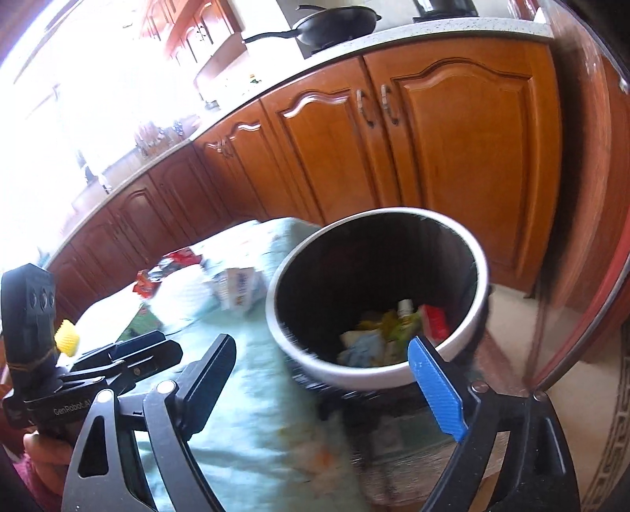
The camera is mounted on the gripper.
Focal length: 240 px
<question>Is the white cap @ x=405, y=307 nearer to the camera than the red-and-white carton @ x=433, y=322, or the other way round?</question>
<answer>The red-and-white carton.</answer>
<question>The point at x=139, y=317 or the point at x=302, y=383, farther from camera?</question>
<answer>The point at x=139, y=317.</answer>
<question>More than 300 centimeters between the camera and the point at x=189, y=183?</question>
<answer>No.</answer>
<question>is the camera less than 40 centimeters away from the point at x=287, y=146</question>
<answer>No.</answer>
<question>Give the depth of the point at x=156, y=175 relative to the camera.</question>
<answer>122.1 centimeters.</answer>
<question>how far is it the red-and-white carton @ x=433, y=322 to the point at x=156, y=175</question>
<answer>167.1 centimeters.</answer>
